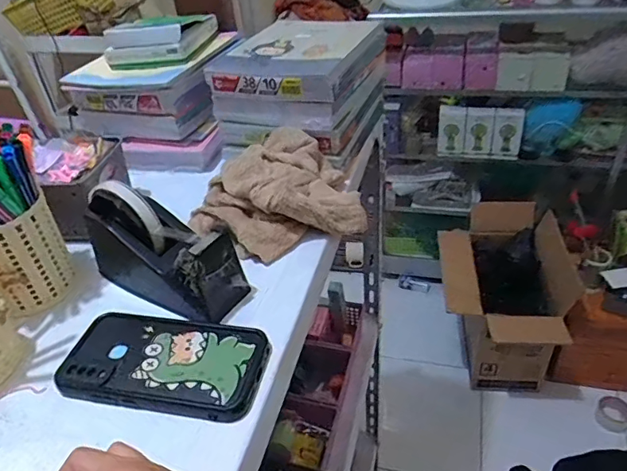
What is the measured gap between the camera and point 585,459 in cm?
33.0

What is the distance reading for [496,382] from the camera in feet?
5.096

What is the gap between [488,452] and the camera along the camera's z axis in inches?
64.01

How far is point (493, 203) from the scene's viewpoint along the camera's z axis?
1758mm

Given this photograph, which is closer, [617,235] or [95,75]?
[95,75]

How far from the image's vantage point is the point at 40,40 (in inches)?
55.91

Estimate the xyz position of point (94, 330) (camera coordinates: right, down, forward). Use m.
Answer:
(-0.190, 0.082, 0.434)

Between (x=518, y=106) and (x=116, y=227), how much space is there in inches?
54.99

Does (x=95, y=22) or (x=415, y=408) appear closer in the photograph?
(x=95, y=22)

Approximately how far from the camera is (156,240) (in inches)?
17.71

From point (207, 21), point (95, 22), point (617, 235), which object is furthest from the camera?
point (617, 235)

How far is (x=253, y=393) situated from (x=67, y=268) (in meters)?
0.241

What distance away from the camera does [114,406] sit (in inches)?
15.14

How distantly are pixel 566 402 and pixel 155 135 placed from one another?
1.520 m

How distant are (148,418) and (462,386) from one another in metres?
1.512

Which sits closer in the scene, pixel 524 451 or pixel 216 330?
pixel 216 330

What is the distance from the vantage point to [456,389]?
5.612ft

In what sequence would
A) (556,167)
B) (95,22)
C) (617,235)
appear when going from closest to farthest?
(95,22)
(617,235)
(556,167)

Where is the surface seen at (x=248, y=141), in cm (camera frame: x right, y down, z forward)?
(-8.1, -11.7, 62.2)

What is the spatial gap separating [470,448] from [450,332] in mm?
415

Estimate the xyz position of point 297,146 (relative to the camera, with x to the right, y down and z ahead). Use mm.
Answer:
(-18, -101, 572)

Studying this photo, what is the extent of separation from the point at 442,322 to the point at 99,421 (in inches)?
59.08

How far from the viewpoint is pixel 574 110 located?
5.059ft
